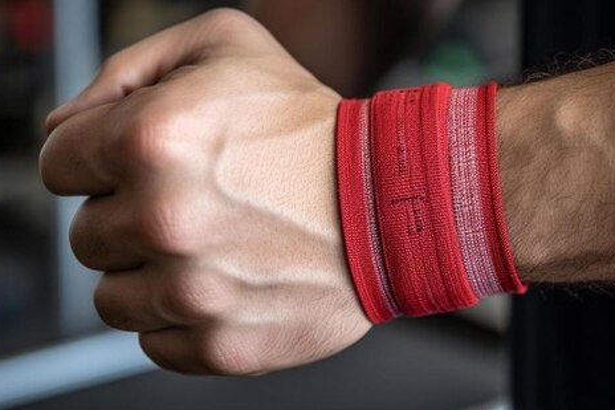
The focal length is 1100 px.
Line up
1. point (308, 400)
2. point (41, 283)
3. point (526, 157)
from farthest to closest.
point (41, 283) → point (308, 400) → point (526, 157)

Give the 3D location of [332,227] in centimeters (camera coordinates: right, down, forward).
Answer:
(1, 1, 62)

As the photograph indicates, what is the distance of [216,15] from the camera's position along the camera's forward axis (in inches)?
28.2

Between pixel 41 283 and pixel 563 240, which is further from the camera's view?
pixel 41 283

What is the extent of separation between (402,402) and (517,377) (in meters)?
1.18

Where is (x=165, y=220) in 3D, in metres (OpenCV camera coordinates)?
(-0.08, 0.01, 0.60)

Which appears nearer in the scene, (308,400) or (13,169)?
(308,400)

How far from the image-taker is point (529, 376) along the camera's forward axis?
0.97m

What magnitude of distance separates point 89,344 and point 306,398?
502 millimetres

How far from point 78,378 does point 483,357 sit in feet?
2.80

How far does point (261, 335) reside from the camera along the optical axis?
2.11 ft

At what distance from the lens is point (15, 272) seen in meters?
2.61

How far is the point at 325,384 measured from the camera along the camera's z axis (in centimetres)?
218

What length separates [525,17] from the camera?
0.96 meters

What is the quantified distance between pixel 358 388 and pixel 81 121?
5.24ft

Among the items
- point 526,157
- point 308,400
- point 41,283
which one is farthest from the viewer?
point 41,283

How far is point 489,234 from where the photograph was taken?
1.97ft

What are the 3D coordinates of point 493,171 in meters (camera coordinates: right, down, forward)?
(0.10, -0.02, 0.60)

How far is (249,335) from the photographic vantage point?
638mm

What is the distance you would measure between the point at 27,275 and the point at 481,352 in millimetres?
1084

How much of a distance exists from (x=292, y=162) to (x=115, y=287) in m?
0.13

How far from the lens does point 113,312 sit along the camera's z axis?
0.66 m

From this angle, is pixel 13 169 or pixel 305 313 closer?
pixel 305 313
